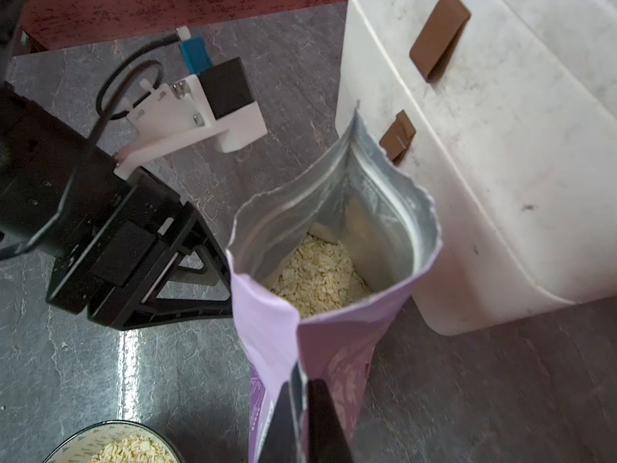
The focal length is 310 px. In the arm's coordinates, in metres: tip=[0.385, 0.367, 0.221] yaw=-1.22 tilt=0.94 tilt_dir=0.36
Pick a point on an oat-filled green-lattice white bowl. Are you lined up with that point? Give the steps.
Oat-filled green-lattice white bowl: pixel (117, 462)
Going straight down, the gripper lands at: (302, 395)
Error right in the image: about -0.135 m
Error up in the image: about -0.042 m
Image right, in the arm's axes = (cos(yaw), sin(yaw)) = (cos(-1.22), sin(-1.22)) = (0.344, -0.939)
Image up, in the arm's axes = (-sin(yaw), cos(yaw)) = (0.939, 0.344)
Move = error right * image right + error up * image up = -0.135 * (0.344, -0.939) + (-0.042) * (0.939, 0.344) = (-0.086, 0.112) m
New position = tip + move = (0.385, 0.367) + (-0.086, 0.112) = (0.299, 0.479) m
Distance to move = sqrt((-0.086)^2 + 0.112^2) = 0.141 m
Lined up (within 0.02 m)? 0.141 >= 0.02, so no
